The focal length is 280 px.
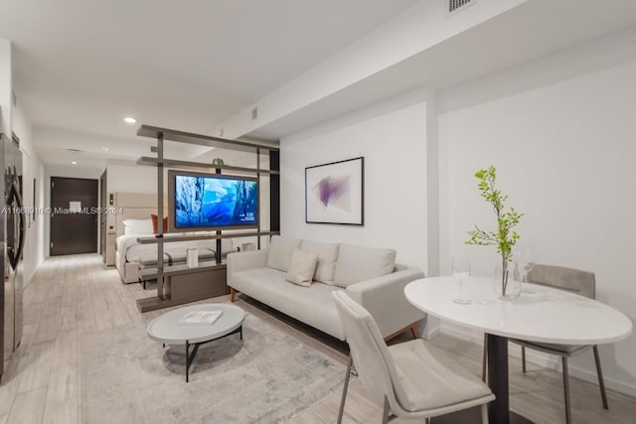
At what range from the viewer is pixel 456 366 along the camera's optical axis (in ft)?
4.43

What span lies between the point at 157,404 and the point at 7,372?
1377 mm

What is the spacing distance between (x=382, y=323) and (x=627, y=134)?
2.14 metres

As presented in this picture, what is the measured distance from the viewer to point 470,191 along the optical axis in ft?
8.69

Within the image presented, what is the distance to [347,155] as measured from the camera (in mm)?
3459

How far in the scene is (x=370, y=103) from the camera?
10.4ft

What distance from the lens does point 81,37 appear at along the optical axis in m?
2.46

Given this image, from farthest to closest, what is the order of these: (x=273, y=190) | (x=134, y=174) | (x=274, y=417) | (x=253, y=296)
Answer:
(x=134, y=174) → (x=273, y=190) → (x=253, y=296) → (x=274, y=417)

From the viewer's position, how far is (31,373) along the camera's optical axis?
2.14m

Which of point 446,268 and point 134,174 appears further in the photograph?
point 134,174

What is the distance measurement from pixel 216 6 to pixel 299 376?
9.33ft

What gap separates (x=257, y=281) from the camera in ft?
10.8

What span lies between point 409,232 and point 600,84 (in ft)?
5.72

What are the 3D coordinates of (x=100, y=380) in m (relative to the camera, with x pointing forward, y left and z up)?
(2.05, 1.57, -1.22)

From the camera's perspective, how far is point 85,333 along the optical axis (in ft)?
9.39

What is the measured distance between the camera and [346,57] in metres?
2.70

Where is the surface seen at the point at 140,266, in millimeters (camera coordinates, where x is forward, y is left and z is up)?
(4793, 2995, -923)

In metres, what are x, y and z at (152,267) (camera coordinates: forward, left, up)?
(4.72, 2.75, -0.92)

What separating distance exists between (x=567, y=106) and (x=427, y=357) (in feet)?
6.96

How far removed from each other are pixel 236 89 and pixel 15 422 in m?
3.46

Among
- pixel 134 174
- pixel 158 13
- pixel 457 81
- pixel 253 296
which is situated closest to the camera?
pixel 158 13

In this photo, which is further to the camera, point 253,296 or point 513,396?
point 253,296

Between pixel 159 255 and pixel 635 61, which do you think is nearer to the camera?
pixel 635 61
